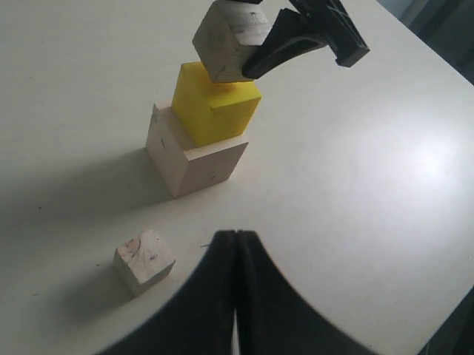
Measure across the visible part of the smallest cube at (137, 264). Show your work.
Actual size ≈ 5.1 cm
Edges: (121, 276), (166, 245)
Apparent size = √((166 - 121)² + (276 - 245)²) = 55 px
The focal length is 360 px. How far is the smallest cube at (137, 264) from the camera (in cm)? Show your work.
Distance from the camera = focal length · actual size / apparent size = 360 · 5.1 / 55 = 33.4 cm
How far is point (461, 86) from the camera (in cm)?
81.0
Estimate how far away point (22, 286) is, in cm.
32.2
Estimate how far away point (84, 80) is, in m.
0.48
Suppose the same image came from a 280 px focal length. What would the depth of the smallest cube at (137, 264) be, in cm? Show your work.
Distance from the camera = focal length · actual size / apparent size = 280 · 5.1 / 55 = 26.0 cm
